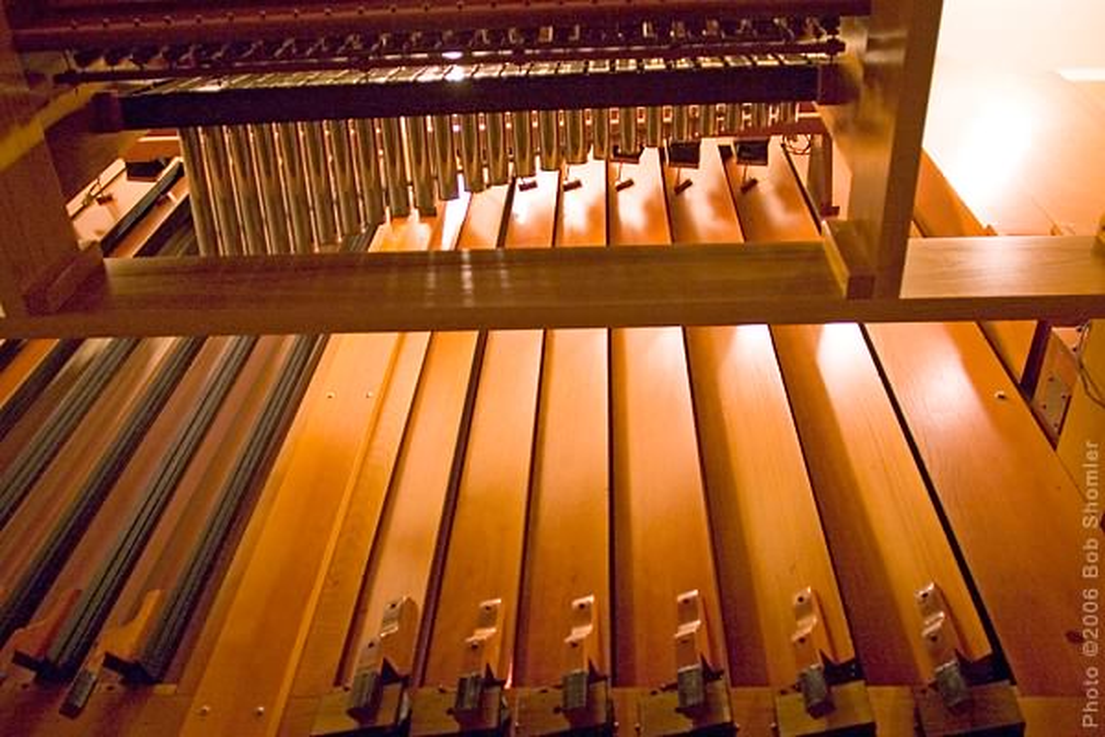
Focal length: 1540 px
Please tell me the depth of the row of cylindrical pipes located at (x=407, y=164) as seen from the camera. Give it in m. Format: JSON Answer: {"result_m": 3.49}
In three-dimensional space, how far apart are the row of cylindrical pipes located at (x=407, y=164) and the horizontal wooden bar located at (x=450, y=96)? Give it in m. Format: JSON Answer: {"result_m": 0.27}
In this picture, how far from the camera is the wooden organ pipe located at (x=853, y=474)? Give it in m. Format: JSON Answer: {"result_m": 4.07}
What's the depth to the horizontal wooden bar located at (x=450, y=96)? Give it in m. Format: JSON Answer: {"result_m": 3.27}
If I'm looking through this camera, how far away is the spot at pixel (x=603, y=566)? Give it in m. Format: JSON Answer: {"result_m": 3.77}
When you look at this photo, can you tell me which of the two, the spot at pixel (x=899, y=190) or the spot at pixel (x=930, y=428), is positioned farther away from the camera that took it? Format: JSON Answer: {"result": "spot at pixel (x=930, y=428)"}
